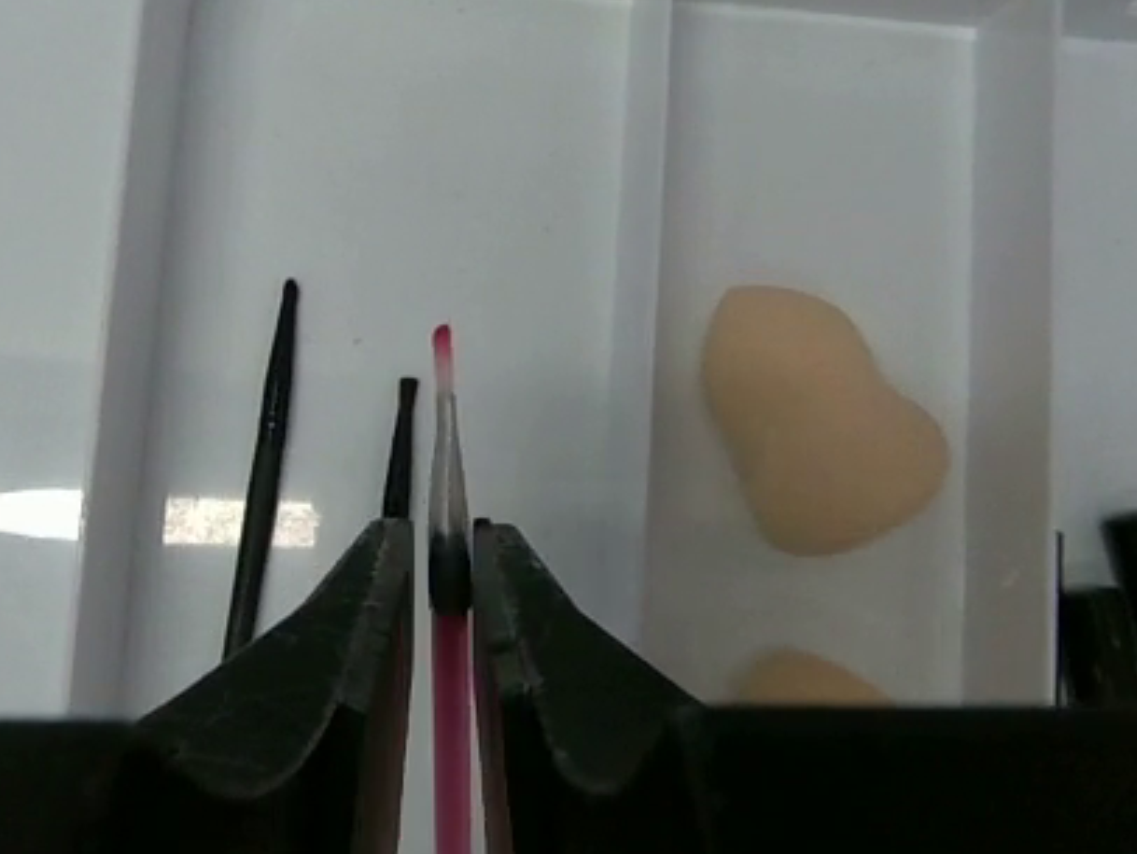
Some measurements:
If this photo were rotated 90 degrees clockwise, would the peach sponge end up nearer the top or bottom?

bottom

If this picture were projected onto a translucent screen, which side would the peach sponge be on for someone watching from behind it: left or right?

left

